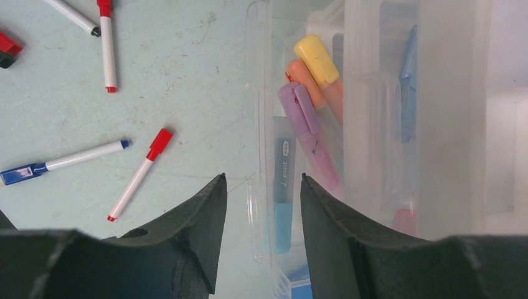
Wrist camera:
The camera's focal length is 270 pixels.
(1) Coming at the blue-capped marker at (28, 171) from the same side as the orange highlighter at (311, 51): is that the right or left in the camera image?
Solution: right
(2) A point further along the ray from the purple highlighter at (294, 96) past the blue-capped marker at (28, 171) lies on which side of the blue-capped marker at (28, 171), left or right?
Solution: left
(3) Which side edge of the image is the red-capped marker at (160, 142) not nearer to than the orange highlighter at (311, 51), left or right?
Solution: right
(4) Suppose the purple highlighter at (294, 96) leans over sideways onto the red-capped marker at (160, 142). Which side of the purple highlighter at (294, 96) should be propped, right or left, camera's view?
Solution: left
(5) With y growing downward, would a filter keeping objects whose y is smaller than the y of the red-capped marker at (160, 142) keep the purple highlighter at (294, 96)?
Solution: yes
